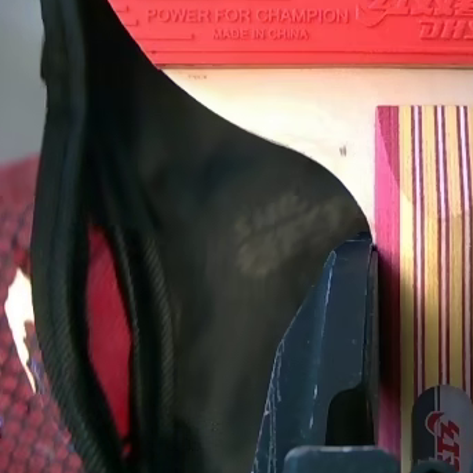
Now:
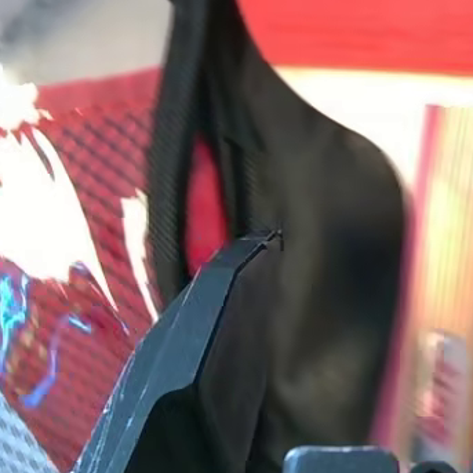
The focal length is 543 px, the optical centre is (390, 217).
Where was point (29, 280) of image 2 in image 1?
out of view
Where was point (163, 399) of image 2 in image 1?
on the gripper
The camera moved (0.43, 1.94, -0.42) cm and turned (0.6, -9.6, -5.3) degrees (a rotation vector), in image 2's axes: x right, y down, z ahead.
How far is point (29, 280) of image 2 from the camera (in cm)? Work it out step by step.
In image 1: out of view, so can't triangulate
Depth by eye ≈ 18.0 cm
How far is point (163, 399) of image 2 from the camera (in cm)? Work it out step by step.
In image 1: it moves with the camera, so can't triangulate
Depth by eye ≈ 7.3 cm
